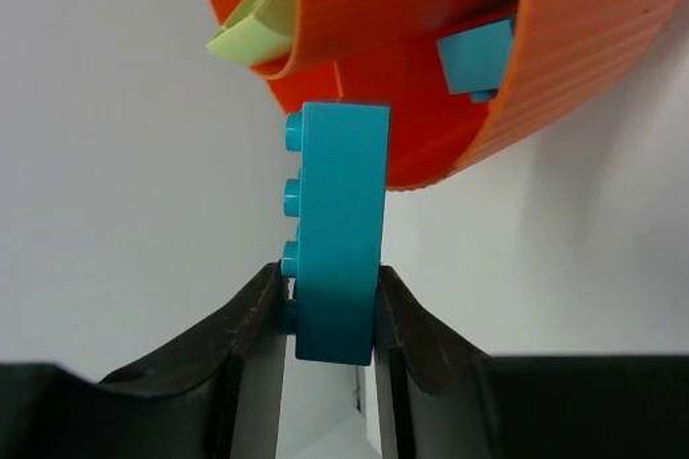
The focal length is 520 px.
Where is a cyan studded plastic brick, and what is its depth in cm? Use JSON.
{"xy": [339, 222], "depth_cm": 12.6}
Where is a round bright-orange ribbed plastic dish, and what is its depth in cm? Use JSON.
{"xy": [601, 9], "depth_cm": 11.4}
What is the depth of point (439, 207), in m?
0.313
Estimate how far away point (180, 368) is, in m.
0.073
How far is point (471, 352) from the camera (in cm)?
8.1
